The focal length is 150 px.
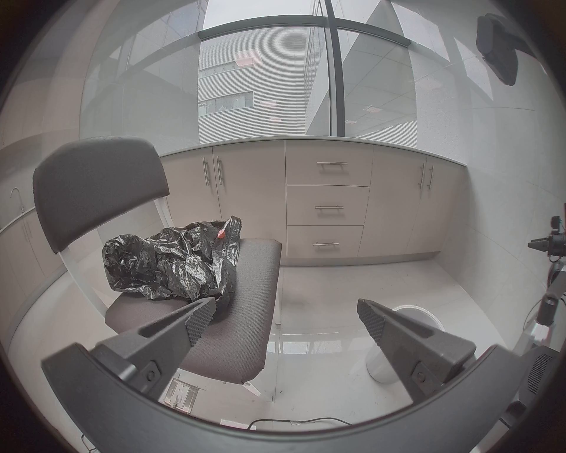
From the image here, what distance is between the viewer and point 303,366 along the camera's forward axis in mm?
455

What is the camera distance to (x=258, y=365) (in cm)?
15.7

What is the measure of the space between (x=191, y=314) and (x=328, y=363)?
0.657 m

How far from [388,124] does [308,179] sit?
3.349 feet

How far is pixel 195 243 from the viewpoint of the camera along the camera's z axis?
0.297 meters

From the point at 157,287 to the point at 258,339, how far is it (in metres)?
0.240

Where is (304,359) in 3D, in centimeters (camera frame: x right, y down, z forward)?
(8.7, 51.9, 47.9)

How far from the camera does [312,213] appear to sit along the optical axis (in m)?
0.810

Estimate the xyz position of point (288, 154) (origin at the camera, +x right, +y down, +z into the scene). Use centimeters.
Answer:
(2.8, -35.1, 69.1)

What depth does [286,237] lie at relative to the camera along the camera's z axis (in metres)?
0.879

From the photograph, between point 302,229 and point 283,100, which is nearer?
point 302,229

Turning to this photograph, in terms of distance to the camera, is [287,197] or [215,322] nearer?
[215,322]

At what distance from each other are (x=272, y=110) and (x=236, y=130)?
13.30 inches

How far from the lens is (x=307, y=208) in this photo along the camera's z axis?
0.801 meters

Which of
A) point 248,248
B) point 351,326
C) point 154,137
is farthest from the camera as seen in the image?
point 154,137

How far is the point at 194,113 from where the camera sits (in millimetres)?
1006

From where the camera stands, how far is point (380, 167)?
68.3cm

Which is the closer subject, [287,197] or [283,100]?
[287,197]

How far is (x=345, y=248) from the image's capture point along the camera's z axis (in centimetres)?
89.0

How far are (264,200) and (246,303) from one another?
0.614 m

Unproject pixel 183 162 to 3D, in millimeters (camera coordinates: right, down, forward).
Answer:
(-546, -359, 716)

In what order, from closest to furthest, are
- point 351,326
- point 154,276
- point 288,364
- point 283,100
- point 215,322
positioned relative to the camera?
point 215,322, point 154,276, point 288,364, point 351,326, point 283,100

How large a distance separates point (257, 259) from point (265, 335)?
191 mm
